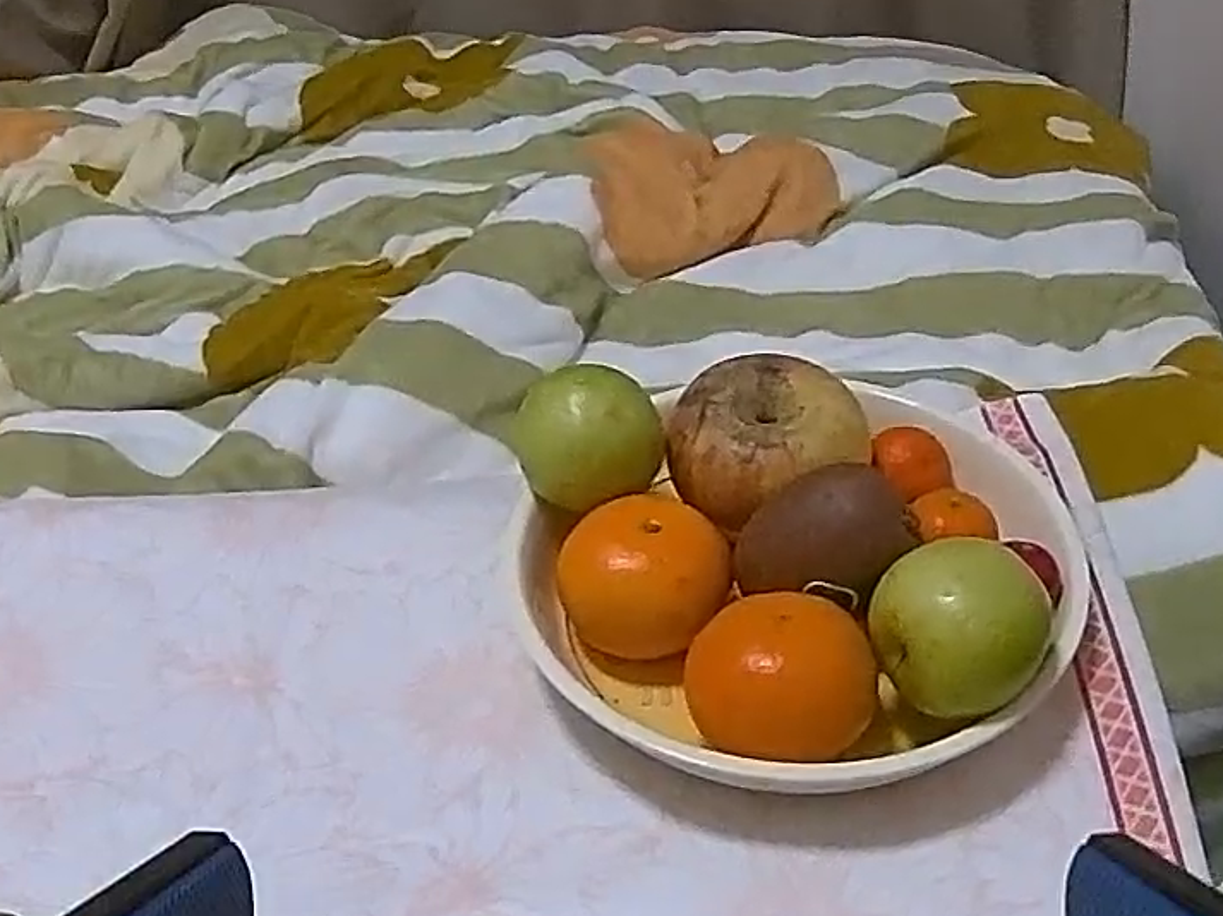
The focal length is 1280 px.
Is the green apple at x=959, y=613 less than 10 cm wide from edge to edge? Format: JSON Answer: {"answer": true}
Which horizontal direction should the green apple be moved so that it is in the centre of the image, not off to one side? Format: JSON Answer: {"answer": "left"}
